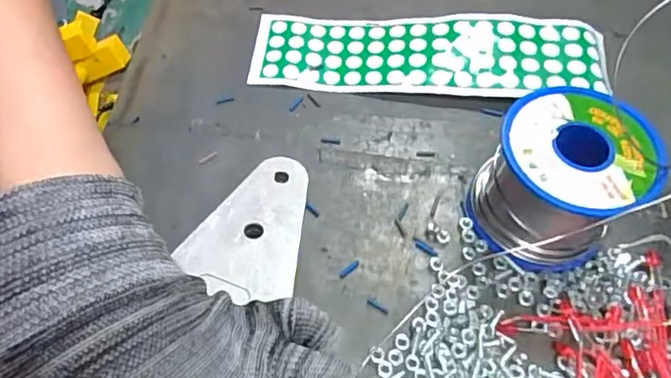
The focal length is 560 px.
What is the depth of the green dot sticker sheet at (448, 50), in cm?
35.4
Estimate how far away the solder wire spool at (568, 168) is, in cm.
27.1
